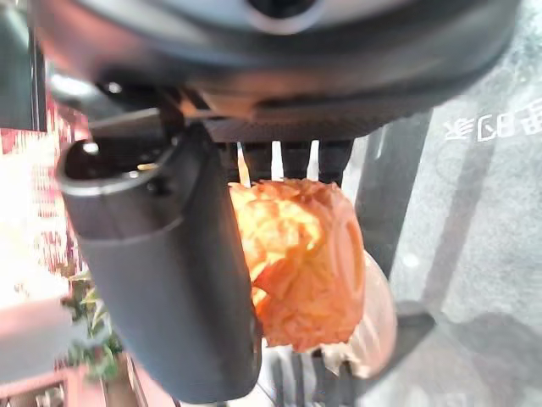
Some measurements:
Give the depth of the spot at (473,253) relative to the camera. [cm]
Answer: Close to 23.9 centimetres.
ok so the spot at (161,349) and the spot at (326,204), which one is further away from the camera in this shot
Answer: The spot at (326,204) is deeper.
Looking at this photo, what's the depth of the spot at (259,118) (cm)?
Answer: Depth: 6.0 centimetres.
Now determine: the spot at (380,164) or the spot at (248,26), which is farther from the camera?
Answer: The spot at (380,164) is the more distant one.
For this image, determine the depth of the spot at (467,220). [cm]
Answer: 24.1 centimetres from the camera.
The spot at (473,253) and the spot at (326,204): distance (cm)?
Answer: ~21.4 centimetres
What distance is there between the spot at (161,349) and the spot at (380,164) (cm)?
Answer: 30.0 centimetres
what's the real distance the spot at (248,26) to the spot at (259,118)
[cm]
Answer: I get 2.1 centimetres.
